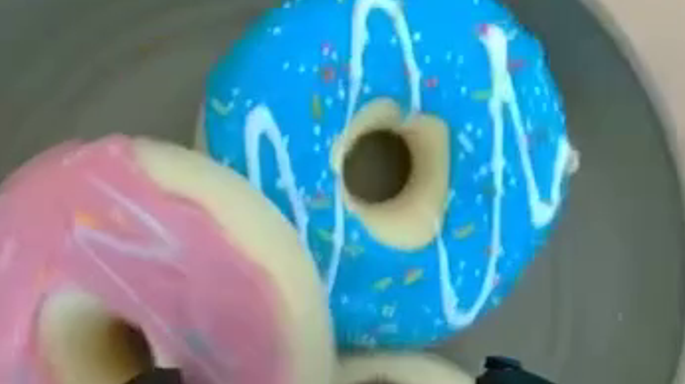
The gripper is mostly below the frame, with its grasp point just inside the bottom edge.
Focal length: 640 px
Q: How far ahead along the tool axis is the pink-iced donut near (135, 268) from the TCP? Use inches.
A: 0.3 in
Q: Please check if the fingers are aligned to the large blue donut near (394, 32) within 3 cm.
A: no
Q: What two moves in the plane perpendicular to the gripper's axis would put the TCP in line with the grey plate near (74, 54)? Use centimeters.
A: left by 5.5 cm / up by 5.1 cm
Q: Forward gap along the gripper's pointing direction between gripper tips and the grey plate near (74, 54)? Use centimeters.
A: 5.8 cm
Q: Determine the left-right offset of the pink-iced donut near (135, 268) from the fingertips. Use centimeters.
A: left by 3.3 cm
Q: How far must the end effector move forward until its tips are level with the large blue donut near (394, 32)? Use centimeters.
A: 4.3 cm
